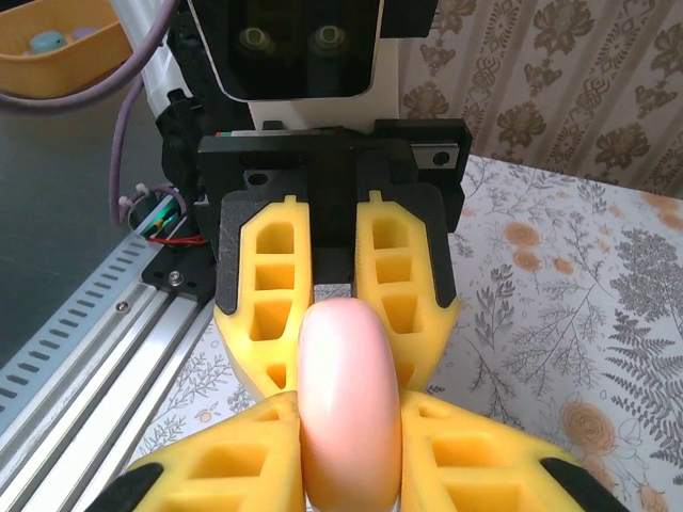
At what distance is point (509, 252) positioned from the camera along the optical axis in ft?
1.475

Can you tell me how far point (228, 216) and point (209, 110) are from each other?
0.209m

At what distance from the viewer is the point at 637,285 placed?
42.9 centimetres

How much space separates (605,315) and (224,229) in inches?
15.98

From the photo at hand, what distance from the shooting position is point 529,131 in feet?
1.994

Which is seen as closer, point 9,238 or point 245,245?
point 245,245

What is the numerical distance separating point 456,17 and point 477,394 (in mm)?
466

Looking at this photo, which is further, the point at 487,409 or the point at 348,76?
the point at 487,409

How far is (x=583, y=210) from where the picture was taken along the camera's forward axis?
0.508 metres

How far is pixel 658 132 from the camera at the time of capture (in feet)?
1.836

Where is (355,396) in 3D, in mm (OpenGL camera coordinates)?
(2, -26, -77)

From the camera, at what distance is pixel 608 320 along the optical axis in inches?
15.57

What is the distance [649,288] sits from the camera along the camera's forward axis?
42.7cm

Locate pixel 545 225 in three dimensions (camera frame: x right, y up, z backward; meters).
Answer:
(0.235, 0.035, -0.484)

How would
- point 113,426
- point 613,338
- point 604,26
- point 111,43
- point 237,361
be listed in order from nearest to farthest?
point 237,361, point 113,426, point 613,338, point 604,26, point 111,43

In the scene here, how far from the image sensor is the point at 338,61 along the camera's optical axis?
0.106 metres

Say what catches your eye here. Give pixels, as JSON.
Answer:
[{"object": "orange bin", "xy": [53, 42]}]

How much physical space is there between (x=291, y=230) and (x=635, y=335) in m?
0.400
